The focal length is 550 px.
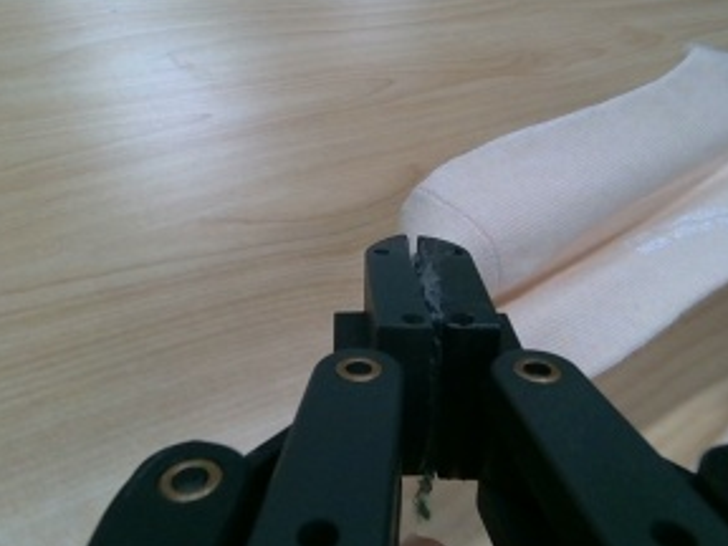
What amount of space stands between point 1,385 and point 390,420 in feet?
0.442

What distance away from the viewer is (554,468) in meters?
0.057

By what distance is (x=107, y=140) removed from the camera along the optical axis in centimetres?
21.4

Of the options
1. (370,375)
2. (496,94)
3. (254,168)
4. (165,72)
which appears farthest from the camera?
(496,94)

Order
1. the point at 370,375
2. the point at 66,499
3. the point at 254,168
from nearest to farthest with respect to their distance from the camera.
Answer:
1. the point at 370,375
2. the point at 66,499
3. the point at 254,168

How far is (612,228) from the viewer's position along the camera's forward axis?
0.469ft

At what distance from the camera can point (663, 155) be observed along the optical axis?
15.9 cm

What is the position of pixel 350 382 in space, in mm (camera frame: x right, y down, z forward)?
(-2, 14, 71)

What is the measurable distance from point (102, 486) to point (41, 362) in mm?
42

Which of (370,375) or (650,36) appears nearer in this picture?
(370,375)

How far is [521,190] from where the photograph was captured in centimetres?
12.7

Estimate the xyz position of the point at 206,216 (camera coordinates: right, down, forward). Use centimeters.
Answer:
(-5.8, -2.1, 20.1)

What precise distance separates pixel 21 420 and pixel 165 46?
0.610 feet

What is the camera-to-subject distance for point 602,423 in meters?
0.063

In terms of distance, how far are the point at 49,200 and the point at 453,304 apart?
16.5 centimetres

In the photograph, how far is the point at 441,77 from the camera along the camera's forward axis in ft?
0.959

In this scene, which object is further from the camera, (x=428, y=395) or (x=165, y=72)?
(x=165, y=72)

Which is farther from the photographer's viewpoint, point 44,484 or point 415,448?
point 44,484

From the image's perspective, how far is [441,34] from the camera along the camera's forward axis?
32.2 centimetres

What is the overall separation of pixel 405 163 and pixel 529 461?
19.3 cm

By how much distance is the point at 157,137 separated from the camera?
0.726ft

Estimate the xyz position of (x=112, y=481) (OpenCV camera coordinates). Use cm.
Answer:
(-6.5, 5.4, 14.0)

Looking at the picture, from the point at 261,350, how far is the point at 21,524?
2.96 inches
